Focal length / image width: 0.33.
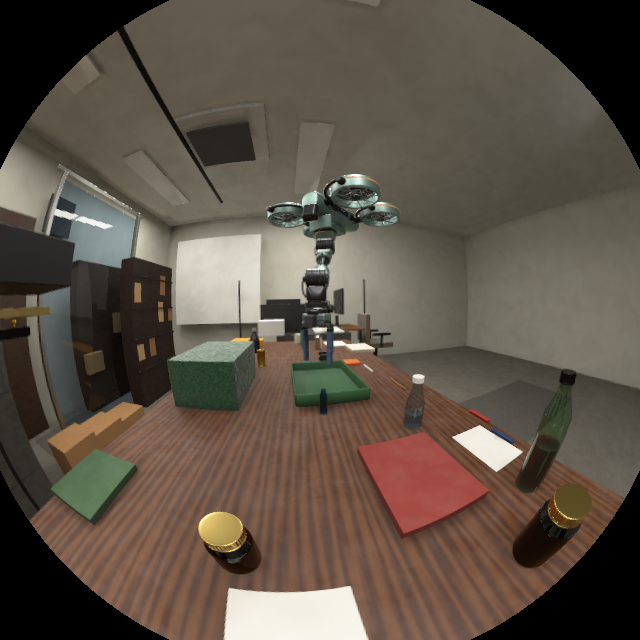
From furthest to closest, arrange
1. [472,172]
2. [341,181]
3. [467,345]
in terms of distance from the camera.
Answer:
[467,345] > [472,172] > [341,181]

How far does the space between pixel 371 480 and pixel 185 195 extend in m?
4.02

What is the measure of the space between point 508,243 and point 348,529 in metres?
5.50

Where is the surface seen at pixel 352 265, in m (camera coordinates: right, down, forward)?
(0.675, -1.131, 4.295)

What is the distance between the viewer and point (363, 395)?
0.74m

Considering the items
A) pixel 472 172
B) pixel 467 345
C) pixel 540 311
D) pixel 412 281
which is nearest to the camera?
pixel 472 172

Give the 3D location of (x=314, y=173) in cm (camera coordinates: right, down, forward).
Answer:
(-7.7, -204.4, 249.0)

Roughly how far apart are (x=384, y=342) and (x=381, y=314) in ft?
4.30

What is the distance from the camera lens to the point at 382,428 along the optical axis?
21.49 inches

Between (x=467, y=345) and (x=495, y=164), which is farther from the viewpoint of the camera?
(x=467, y=345)

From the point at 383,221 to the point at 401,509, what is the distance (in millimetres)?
1447

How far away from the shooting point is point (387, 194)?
3.07m

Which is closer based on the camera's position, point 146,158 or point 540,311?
point 146,158

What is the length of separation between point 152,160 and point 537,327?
682.1 cm

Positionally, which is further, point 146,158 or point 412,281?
point 412,281

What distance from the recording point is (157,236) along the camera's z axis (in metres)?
3.19

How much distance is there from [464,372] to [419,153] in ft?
10.82

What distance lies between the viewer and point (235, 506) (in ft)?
0.85

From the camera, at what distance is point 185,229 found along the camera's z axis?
373.1 centimetres

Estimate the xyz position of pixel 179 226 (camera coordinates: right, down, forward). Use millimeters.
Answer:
(-3119, -2075, 3700)

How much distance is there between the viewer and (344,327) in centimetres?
327.6

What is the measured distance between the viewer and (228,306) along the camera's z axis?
3.76 metres

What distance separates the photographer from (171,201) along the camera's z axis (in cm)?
260.9
